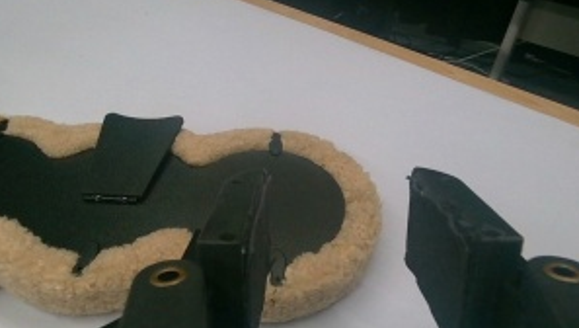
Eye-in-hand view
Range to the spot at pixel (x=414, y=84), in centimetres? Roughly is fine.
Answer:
40
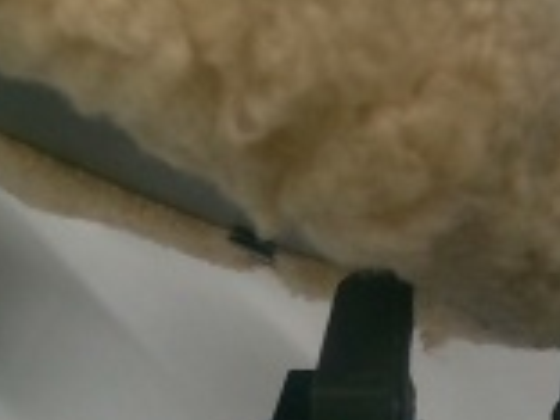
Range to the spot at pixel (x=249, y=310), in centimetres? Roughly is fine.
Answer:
21
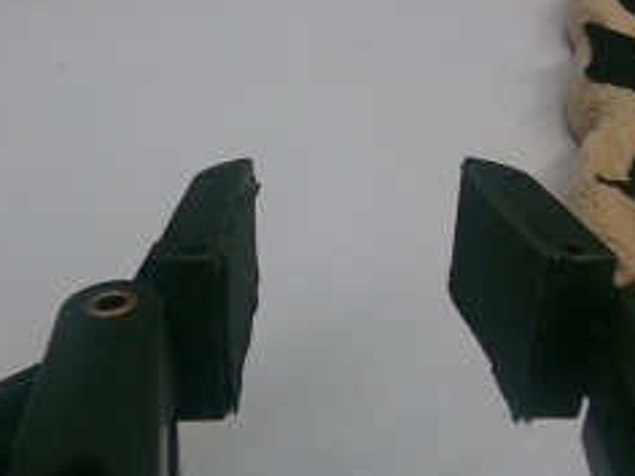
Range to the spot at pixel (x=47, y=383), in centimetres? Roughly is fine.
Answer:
6
